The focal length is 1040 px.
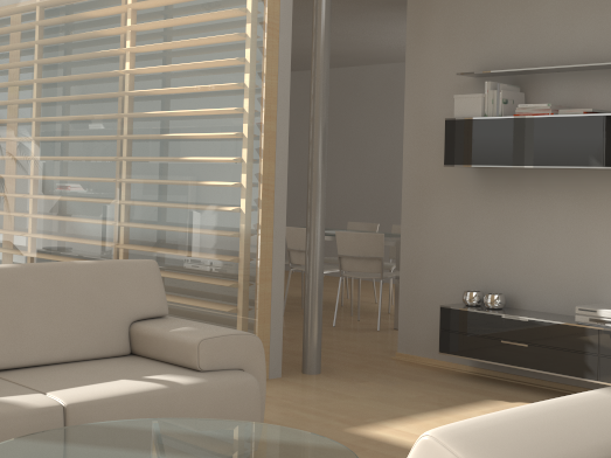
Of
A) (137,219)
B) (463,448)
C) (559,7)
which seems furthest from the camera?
(559,7)

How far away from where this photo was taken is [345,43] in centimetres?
1096

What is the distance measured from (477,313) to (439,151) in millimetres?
1226

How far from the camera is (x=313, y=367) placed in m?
6.69

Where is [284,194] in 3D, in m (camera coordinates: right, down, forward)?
(-0.13, -0.22, 6.52)

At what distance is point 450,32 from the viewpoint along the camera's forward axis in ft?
22.7

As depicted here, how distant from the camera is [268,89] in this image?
21.0 feet

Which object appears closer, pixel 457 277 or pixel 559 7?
pixel 559 7

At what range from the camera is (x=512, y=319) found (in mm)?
6205

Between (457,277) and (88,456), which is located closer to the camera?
(88,456)

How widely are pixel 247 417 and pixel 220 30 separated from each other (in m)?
2.62

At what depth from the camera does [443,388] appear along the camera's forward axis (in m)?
6.31

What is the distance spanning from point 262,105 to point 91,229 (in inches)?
53.4

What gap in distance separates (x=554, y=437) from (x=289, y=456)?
5.51 ft

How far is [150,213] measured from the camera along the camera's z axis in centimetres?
589

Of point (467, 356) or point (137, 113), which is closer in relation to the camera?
point (137, 113)

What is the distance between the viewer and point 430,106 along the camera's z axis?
279 inches

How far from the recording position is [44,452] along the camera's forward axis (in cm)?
335

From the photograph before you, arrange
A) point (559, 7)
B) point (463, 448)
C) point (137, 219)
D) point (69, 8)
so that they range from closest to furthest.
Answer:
point (463, 448)
point (69, 8)
point (137, 219)
point (559, 7)

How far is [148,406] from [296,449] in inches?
34.7

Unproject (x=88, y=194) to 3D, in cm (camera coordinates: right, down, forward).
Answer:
(-116, -19, 563)

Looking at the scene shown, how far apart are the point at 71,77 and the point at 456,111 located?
2413 millimetres

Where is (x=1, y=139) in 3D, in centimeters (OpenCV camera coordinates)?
(-152, -45, 530)
